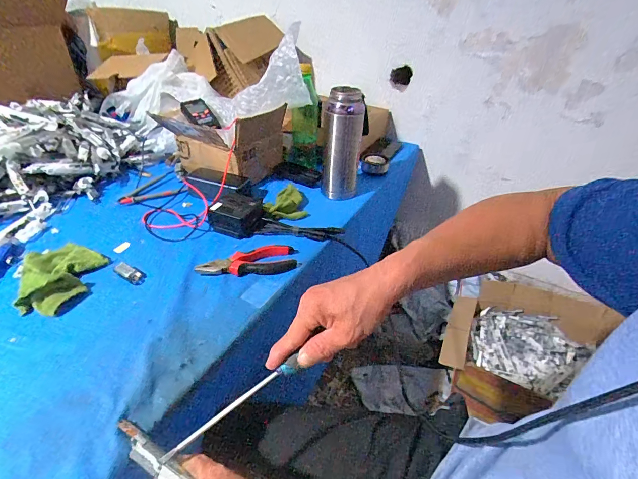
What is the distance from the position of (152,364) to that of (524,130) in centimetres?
93.7

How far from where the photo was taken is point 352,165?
0.711 m

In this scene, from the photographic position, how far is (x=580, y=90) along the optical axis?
766 mm

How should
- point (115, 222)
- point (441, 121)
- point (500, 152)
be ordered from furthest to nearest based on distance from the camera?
point (441, 121) → point (500, 152) → point (115, 222)

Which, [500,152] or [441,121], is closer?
[500,152]

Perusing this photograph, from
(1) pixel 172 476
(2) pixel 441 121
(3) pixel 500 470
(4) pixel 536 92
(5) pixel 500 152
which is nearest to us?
(3) pixel 500 470

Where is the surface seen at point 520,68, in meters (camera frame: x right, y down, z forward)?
(0.483, -0.409, 0.813)

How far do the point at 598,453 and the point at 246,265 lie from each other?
44.2cm

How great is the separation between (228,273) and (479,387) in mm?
732

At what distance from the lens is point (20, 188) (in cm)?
65.3

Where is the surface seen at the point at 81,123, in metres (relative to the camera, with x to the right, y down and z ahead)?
(-0.557, -0.272, 0.796)

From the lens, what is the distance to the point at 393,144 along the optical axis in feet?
3.341

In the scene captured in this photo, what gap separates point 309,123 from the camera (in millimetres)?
838

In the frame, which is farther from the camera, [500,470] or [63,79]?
[63,79]

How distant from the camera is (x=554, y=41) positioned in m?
0.784

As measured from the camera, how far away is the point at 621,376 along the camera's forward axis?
0.238 metres

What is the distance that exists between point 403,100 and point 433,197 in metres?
0.294

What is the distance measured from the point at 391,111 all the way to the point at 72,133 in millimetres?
816

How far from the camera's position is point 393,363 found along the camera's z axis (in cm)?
106.7

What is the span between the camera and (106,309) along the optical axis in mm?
476

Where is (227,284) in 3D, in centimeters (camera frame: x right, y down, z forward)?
(-14.3, 6.9, 52.6)

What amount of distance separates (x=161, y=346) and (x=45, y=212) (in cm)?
44.8
